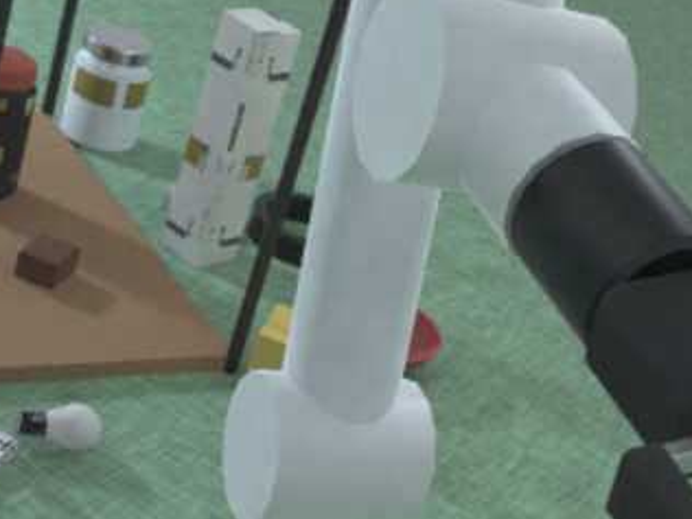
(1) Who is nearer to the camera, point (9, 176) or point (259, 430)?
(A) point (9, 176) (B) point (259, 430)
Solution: B
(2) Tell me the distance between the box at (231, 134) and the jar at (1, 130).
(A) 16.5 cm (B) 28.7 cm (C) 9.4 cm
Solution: A
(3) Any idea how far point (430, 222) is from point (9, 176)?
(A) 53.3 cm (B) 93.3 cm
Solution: A
